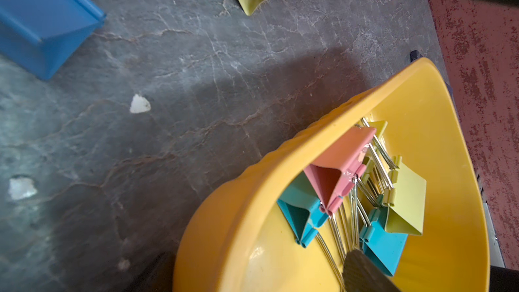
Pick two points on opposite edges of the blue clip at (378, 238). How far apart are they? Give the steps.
Actual span ≈ 3.6 cm
Opposite edges: (365, 226), (400, 258)
Span in the image = √((400 − 365)² + (258 − 226)²) = 47 px
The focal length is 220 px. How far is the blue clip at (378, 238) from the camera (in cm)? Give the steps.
Depth = focal length × actual span / span in the image = 220 × 3.6 / 47 = 16.9 cm
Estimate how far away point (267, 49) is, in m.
0.16
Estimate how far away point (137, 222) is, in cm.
9.4
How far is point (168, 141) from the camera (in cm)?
10.8
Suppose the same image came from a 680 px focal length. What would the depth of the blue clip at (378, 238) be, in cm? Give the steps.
Depth = focal length × actual span / span in the image = 680 × 3.6 / 47 = 52.1 cm
